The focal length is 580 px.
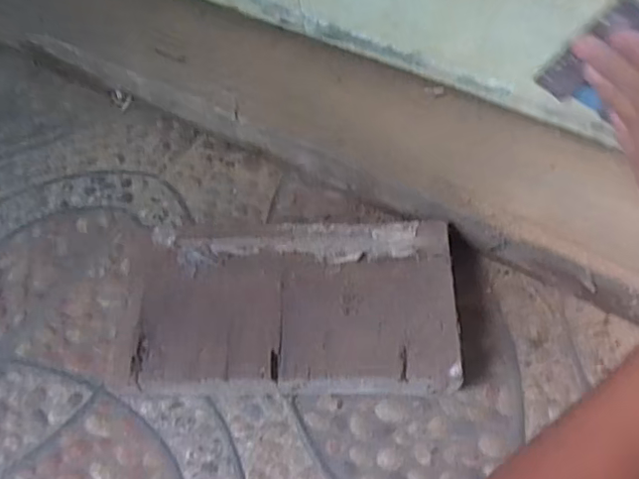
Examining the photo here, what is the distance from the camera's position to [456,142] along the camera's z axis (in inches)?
15.59

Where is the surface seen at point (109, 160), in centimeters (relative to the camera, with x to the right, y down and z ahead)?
(-16.6, -6.3, 46.7)

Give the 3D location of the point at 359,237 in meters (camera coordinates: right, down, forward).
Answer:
(0.027, -0.001, 0.377)

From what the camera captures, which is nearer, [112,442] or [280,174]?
[112,442]

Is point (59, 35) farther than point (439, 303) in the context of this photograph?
Yes

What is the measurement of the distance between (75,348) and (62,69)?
10.28 inches

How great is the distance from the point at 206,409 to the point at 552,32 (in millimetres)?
306

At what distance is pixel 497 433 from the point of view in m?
0.336

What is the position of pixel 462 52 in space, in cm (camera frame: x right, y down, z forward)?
(9.9, -13.0, 39.3)

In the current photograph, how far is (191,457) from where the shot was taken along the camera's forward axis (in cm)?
34.2

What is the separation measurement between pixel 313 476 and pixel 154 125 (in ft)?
1.005

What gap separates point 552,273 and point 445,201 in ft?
0.278

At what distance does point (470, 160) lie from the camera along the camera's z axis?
38.7cm

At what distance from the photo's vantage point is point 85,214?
17.42 inches

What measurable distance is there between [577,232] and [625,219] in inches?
1.18

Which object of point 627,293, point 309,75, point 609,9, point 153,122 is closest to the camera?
point 609,9

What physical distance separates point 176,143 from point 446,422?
29.9cm

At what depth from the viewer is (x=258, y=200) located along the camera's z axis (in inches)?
17.23

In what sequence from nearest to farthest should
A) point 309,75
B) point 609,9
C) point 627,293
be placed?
point 609,9 < point 627,293 < point 309,75

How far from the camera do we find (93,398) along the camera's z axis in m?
0.367

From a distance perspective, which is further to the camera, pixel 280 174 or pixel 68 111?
pixel 68 111

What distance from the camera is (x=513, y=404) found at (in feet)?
1.129

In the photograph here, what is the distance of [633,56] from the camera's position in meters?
0.300
